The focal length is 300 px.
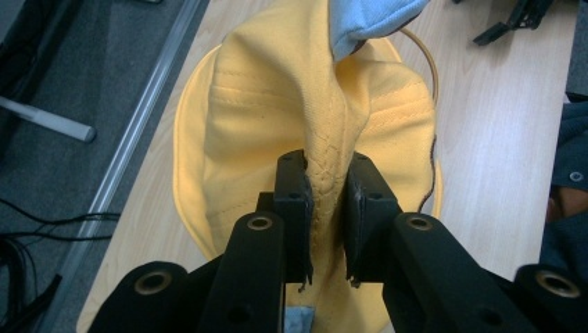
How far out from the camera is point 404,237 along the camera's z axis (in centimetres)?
6.7

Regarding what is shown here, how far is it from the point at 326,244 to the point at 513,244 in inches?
15.48

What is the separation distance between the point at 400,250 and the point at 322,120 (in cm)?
4.2

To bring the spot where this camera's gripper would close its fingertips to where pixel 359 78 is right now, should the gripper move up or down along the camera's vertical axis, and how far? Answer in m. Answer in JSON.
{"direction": "up", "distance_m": 0.037}

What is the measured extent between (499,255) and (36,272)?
1614mm

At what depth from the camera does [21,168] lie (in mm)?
1399

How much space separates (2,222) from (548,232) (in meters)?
1.908

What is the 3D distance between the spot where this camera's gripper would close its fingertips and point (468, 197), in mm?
368

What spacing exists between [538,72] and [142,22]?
1.604 m

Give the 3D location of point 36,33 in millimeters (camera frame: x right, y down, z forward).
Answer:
(-1380, -713, 1605)

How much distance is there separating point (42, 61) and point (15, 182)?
637 mm

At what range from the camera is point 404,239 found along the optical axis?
0.067m

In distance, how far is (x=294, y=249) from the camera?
81mm

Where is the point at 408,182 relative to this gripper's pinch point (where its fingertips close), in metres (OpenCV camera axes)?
(0.044, 0.005, 0.029)

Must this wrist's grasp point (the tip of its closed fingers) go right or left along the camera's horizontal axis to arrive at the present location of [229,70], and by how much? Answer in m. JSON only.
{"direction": "left", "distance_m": 0.039}

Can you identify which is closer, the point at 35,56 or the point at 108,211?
the point at 108,211

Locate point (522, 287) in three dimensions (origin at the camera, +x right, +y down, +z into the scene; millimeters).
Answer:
(43, 23, 56)

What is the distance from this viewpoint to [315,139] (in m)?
0.091

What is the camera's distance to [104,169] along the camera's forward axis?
129.5 centimetres

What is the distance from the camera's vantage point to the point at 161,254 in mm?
480

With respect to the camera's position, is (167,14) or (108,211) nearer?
(108,211)

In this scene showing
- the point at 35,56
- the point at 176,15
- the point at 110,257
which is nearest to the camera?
the point at 110,257

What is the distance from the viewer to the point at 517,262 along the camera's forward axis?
372mm

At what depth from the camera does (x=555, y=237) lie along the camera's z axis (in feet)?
1.279

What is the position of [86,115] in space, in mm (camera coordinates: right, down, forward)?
(-966, -238, 1392)

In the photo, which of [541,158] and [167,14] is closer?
[541,158]

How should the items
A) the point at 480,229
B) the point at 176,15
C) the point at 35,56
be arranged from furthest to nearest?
the point at 35,56 → the point at 176,15 → the point at 480,229
